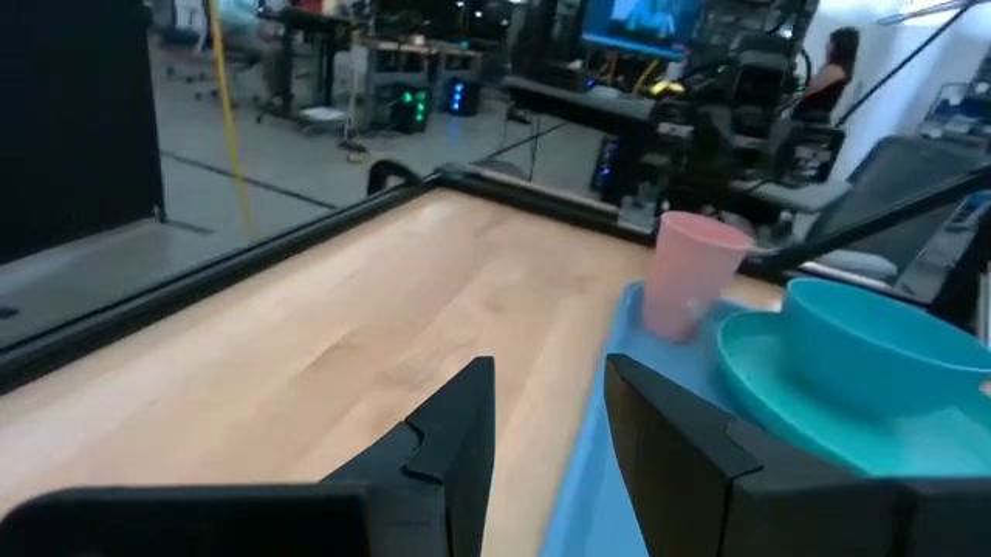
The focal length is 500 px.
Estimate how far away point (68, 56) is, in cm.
171.5
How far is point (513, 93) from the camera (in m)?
1.328
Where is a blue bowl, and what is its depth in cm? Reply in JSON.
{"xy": [889, 362], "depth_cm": 35.5}
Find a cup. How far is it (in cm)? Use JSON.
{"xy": [700, 249], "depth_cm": 42.8}
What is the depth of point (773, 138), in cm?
48.7
